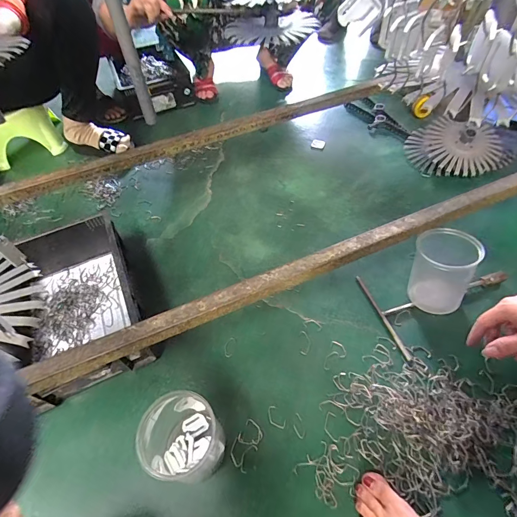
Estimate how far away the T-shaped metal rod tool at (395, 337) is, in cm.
65.6
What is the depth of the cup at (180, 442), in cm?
47.2
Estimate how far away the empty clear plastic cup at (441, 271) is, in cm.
61.7
